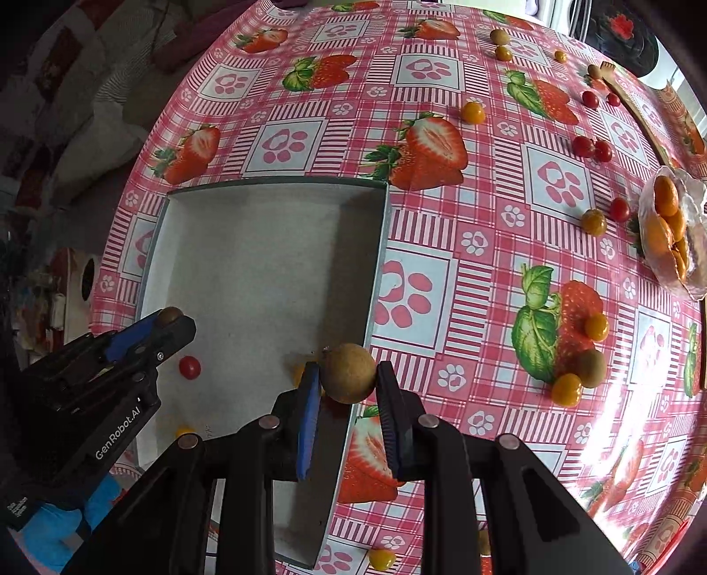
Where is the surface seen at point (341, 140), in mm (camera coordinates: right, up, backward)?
(-5, 142, -210)

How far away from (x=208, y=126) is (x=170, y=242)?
0.158 meters

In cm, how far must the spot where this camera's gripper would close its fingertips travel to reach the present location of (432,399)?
7.5

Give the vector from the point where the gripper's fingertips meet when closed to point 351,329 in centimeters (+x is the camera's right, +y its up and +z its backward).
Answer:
(0.2, 1.8, -5.4)

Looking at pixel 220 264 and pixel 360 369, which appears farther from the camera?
pixel 220 264

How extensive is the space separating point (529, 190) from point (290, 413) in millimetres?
223

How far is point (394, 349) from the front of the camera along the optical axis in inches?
7.06

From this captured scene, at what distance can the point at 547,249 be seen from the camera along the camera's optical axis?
0.160 m

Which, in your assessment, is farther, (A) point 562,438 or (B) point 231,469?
(A) point 562,438

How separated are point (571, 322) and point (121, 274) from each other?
1.373 feet

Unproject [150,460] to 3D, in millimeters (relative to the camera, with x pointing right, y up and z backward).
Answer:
(-216, -175, -203)

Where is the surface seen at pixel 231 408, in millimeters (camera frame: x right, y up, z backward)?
(-94, -87, -197)

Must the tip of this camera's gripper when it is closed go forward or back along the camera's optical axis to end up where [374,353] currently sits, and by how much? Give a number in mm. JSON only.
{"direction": "forward", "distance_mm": 52}

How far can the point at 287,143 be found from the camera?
0.224 meters

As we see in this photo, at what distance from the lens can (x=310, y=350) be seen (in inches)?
7.39

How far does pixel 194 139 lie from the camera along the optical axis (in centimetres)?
24.7

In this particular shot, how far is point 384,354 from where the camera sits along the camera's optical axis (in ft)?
0.590

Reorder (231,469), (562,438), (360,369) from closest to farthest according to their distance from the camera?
(231,469) < (360,369) < (562,438)

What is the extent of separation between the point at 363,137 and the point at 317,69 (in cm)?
14.5

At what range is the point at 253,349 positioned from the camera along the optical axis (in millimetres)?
198

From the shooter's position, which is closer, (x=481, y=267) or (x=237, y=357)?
(x=481, y=267)

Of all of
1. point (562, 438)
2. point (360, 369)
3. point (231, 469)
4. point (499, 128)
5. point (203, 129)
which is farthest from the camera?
point (203, 129)

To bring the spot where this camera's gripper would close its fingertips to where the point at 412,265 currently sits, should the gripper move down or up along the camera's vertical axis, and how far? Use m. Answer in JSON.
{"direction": "up", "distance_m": 0.061}

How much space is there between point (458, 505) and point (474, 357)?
0.138 meters

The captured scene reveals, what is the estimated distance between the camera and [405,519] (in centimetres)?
15.8

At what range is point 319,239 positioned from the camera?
0.648 ft

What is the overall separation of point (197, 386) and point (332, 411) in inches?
5.03
